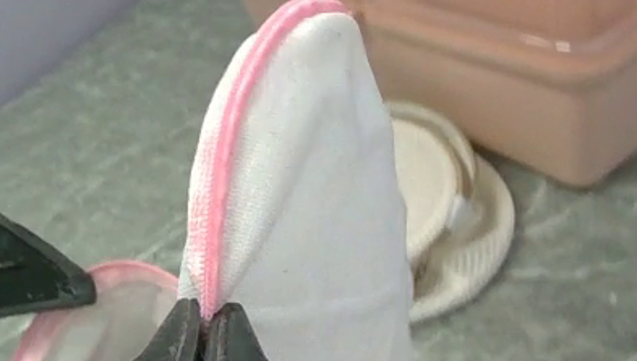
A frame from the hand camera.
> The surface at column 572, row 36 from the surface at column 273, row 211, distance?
The estimated distance from the surface at column 273, row 211 to the surface at column 572, row 36 is 301 mm.
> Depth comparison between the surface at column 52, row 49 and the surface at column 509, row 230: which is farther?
Of the surface at column 52, row 49 and the surface at column 509, row 230, the one with the larger depth is the surface at column 52, row 49.
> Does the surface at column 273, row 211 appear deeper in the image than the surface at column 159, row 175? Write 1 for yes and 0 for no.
0
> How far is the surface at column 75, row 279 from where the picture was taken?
The distance between the lens and the surface at column 75, row 279 is 322 mm.
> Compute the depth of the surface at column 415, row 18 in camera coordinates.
The surface at column 415, row 18 sits 471 mm from the camera.
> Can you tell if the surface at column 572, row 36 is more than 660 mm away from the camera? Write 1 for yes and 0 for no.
0
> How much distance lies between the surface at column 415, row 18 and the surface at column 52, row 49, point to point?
The surface at column 415, row 18 and the surface at column 52, row 49 are 545 mm apart.
